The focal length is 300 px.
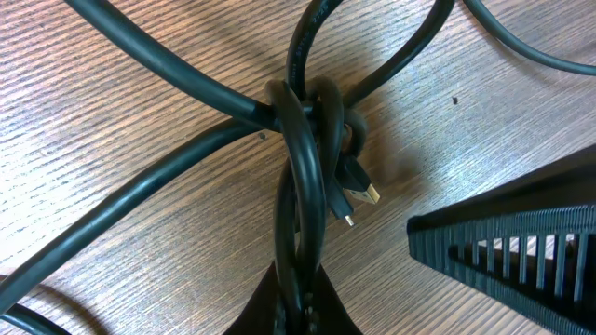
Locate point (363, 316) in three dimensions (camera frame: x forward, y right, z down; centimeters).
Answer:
(16.6, 3.6, 8.2)

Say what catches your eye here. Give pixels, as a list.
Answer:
- cables (312, 121)

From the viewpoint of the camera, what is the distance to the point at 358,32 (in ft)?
0.462

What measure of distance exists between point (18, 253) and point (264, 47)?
4.76 inches

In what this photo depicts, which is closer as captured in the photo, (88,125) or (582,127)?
(88,125)

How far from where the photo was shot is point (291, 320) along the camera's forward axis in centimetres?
7.2

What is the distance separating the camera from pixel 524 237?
0.105m

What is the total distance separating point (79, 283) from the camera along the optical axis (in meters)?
0.116

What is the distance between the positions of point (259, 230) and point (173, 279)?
0.041 metres

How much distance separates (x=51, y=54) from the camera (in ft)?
0.338

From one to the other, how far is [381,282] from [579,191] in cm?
10.2

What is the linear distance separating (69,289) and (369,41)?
0.541 feet

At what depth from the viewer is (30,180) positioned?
106 millimetres

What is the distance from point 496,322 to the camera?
208 mm

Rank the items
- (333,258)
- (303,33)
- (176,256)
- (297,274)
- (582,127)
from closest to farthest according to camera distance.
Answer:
(297,274) → (303,33) → (176,256) → (333,258) → (582,127)

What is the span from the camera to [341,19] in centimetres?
13.7

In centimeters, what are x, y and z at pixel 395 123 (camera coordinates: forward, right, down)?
(15.5, 5.0, -2.3)

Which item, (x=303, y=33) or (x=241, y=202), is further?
(x=241, y=202)
